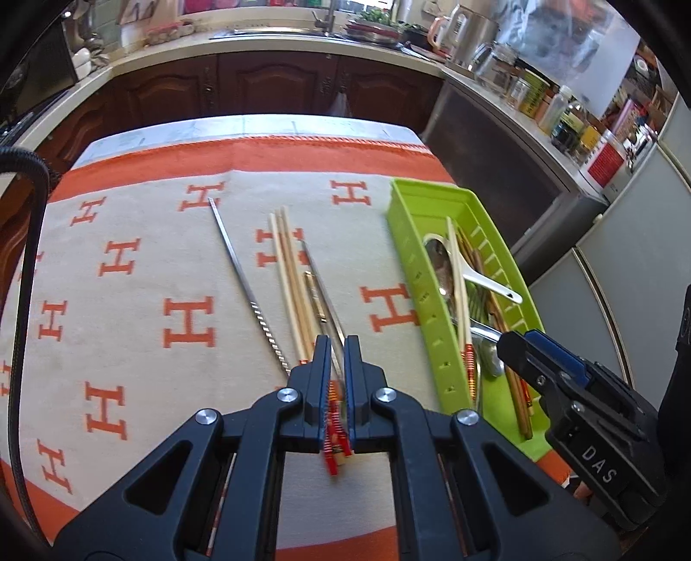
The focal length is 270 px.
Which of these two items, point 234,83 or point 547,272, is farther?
point 234,83

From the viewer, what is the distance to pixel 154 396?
149mm

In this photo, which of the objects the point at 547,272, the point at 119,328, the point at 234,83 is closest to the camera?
the point at 119,328

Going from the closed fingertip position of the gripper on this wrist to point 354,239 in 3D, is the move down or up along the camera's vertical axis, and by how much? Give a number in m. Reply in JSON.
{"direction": "up", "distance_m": 0.066}

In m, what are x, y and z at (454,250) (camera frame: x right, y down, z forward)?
(0.119, -0.021, 0.255)

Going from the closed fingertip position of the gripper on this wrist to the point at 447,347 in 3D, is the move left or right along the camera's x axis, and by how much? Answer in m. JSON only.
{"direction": "right", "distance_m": 0.082}

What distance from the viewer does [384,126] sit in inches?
18.27

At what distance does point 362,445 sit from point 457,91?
3.112 feet

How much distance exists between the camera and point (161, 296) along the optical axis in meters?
0.194

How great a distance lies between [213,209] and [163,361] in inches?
6.40

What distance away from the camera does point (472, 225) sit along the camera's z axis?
29.7cm

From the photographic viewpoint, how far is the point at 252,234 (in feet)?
0.818

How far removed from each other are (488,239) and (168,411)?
35.4cm

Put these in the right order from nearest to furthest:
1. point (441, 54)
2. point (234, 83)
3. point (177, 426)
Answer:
point (177, 426) < point (234, 83) < point (441, 54)

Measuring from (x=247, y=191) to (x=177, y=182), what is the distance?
9.7cm

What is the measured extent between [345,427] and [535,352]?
13.4 cm

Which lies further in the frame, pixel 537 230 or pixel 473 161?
pixel 473 161

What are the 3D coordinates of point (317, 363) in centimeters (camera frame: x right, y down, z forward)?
(-0.8, 3.6, 9.9)

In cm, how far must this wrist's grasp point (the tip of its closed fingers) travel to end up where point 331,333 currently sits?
8.0

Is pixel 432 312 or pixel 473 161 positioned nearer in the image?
pixel 432 312

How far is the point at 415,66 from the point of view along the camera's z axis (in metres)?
0.670

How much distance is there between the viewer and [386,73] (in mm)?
691

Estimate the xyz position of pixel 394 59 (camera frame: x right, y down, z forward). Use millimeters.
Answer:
(181, -680, 645)

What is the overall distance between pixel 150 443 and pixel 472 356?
0.268 meters

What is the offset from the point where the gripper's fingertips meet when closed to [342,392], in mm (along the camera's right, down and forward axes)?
(3, 57, 52)

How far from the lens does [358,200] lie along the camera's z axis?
1.010 feet

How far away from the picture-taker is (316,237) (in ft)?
0.861
